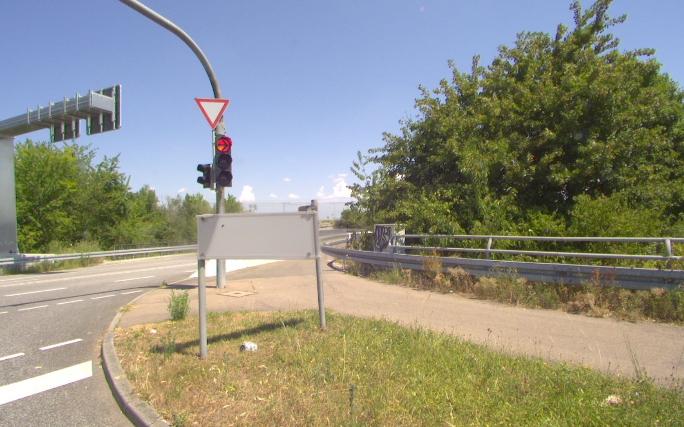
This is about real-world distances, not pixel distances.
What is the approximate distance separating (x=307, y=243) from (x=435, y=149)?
785 cm

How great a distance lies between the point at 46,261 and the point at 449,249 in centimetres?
2339

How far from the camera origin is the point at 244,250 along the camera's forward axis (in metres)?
4.44

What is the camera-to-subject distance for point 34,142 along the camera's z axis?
3446cm

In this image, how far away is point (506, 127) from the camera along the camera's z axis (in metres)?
10.3

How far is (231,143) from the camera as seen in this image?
31.2 feet

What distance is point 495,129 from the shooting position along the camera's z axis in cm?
1027

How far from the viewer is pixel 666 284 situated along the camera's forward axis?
5.77 meters

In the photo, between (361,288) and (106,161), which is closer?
(361,288)

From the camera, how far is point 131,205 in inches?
1344

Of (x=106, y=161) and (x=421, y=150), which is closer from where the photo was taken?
(x=421, y=150)

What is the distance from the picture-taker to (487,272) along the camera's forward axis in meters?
7.49

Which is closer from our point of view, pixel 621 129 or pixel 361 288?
pixel 361 288

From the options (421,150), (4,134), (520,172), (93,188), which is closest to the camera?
(520,172)

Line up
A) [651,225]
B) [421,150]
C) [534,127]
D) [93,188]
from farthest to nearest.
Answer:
[93,188] > [421,150] > [534,127] > [651,225]

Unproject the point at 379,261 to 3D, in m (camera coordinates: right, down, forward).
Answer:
(0.93, 1.17, 10.10)

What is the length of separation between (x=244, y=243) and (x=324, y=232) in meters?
1.05

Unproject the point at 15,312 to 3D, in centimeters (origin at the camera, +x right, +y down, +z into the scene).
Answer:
(-615, 180, 734)

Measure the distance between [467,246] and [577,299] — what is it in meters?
2.76

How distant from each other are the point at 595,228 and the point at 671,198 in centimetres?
307

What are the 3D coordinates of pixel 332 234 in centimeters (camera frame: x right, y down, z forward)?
(-12, 27, 515)

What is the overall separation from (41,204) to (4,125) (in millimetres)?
8052

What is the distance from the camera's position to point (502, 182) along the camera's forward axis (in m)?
11.2
